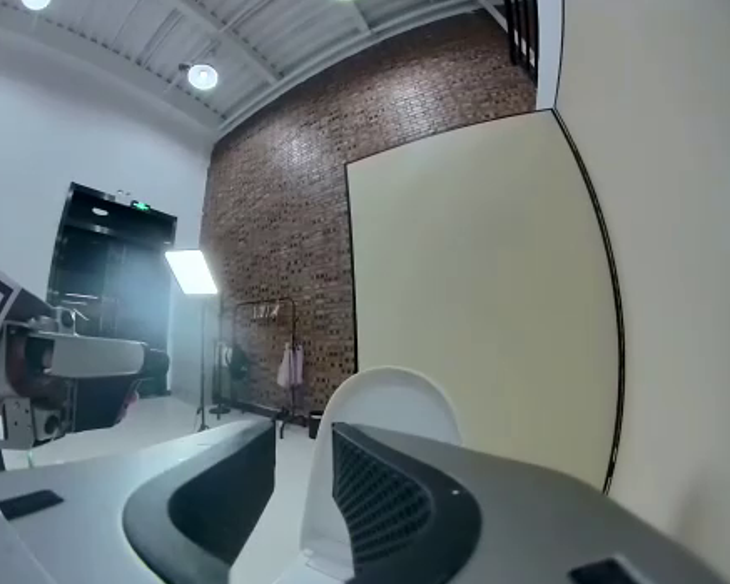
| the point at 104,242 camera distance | 2.4 m |
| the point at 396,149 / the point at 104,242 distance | 4.1 m |
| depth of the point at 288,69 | 3.5 m |
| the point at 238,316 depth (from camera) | 3.2 m |
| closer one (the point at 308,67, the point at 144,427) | the point at 144,427 |
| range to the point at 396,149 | 1.0 m |
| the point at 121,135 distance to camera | 2.5 m |
